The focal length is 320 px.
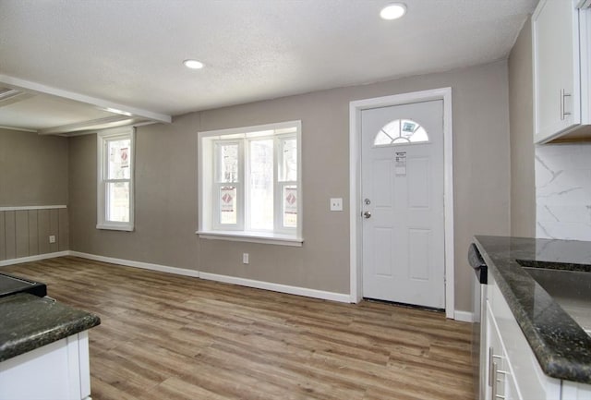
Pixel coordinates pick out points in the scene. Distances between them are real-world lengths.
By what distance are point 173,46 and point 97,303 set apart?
2843 millimetres

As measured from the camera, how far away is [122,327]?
9.41ft

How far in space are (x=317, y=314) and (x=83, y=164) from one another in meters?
5.30

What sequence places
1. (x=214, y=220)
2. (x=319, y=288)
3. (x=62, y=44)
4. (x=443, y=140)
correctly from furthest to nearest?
(x=214, y=220)
(x=319, y=288)
(x=443, y=140)
(x=62, y=44)

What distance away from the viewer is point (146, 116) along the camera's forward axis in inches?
171

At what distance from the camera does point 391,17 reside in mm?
2059

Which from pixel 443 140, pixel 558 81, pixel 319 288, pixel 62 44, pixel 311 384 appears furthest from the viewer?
pixel 319 288

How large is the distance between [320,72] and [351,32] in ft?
2.50

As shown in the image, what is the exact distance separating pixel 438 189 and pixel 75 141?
250 inches

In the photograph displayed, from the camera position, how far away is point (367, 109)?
3.37m

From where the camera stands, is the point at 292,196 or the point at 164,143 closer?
the point at 292,196

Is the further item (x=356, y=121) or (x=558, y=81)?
(x=356, y=121)

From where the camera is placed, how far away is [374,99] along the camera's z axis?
128 inches

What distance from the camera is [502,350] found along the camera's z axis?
3.33 feet

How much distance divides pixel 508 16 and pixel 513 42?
1.48 feet

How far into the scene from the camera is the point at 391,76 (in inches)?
121

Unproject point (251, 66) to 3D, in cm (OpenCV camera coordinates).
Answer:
(-39, -120, 285)

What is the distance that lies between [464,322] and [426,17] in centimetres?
253

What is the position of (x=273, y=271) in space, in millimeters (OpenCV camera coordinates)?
(-266, 873, 3891)

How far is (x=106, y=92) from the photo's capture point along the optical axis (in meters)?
3.54

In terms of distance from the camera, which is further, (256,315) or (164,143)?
(164,143)

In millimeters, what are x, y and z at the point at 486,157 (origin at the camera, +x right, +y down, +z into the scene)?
(1693, -377, 2814)

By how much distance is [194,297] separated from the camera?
3635mm
